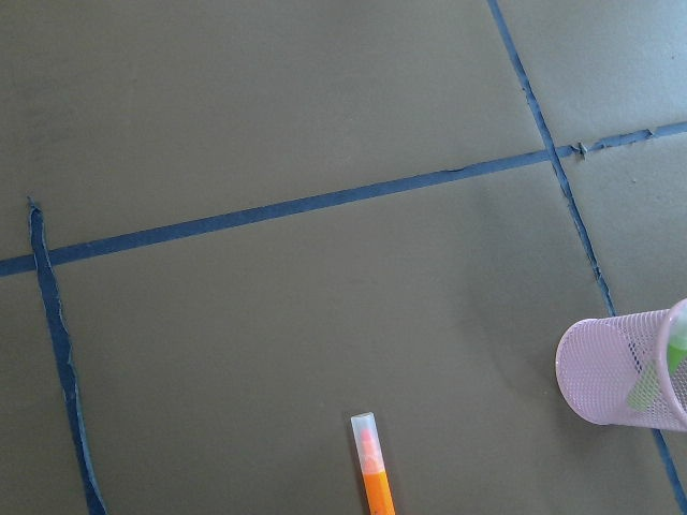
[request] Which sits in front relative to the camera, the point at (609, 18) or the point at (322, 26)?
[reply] The point at (322, 26).
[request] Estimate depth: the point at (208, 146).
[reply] 351 mm.
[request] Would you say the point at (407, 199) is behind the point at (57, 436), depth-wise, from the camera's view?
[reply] Yes.
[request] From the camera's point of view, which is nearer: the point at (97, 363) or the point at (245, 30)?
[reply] The point at (97, 363).
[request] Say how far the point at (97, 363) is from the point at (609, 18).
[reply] 557 mm.
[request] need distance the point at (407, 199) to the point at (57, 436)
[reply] 280 mm.
